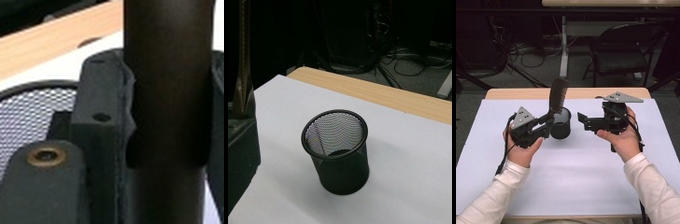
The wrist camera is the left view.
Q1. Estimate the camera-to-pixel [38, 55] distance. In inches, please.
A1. About 18.8 inches from the camera.

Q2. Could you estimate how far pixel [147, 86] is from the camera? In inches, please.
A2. 3.8 inches from the camera.

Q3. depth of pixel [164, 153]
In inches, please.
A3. The camera is 4.0 inches from pixel [164, 153].

